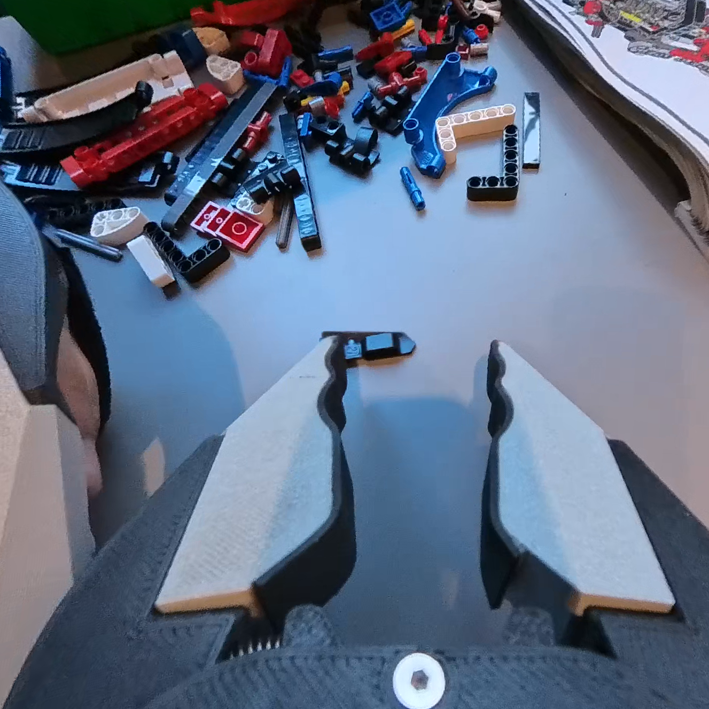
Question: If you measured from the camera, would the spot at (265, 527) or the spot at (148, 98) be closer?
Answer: the spot at (265, 527)

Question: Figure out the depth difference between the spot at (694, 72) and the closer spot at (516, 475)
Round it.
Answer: 10 centimetres

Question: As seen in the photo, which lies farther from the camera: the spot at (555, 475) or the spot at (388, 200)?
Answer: the spot at (388, 200)

